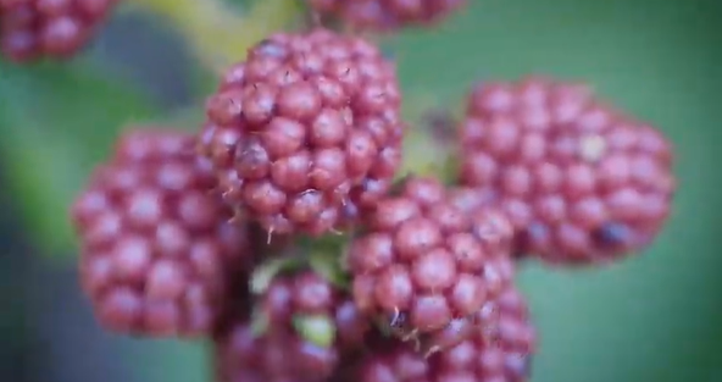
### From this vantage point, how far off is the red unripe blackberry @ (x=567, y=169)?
14.7cm

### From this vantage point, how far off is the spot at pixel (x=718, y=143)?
19.1cm

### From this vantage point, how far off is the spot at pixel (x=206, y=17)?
15.5cm

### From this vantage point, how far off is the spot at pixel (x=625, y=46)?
19.3cm

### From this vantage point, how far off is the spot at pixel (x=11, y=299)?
18.9cm

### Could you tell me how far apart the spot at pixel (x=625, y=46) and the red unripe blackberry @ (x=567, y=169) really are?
4.9cm

